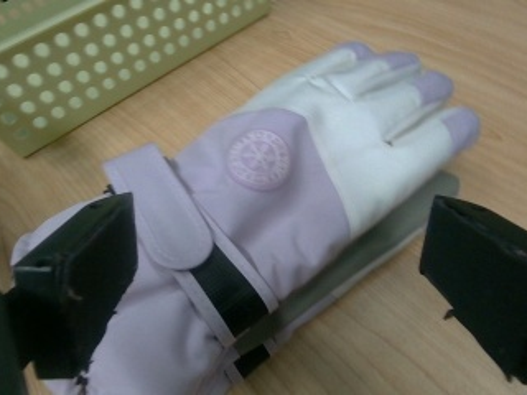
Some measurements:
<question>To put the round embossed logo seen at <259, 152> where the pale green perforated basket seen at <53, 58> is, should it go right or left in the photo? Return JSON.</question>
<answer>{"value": "left"}</answer>
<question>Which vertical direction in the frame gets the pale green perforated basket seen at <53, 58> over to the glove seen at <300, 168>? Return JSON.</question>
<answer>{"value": "down"}</answer>
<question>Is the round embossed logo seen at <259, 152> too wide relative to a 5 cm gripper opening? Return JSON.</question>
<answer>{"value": false}</answer>
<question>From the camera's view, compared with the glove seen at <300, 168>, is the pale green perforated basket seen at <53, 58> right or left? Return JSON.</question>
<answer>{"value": "left"}</answer>
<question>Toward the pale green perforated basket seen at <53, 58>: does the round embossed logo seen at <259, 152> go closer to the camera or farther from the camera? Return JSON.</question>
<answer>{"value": "farther"}</answer>
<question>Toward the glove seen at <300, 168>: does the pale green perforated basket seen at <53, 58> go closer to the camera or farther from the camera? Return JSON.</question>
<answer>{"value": "closer"}</answer>
